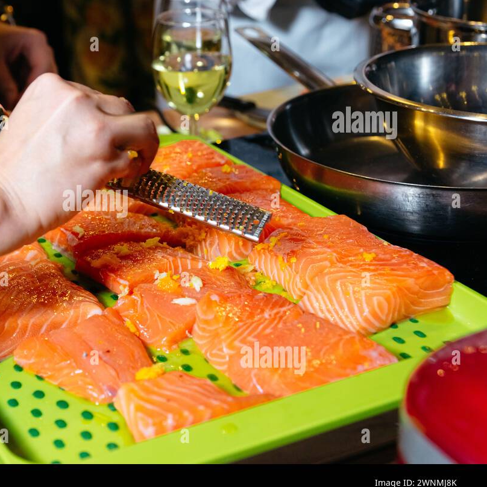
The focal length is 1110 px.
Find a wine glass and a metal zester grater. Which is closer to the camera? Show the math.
Wine glass: pixel (191, 60), depth ≈ 114.7 cm
Metal zester grater: pixel (197, 204), depth ≈ 88.3 cm
Comparison: 88.3 < 114.7
Closer to the camera: metal zester grater
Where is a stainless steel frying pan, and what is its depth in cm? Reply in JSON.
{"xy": [367, 170], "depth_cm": 100.9}
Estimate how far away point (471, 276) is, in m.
0.885
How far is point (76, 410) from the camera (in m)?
0.776
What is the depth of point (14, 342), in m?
0.836
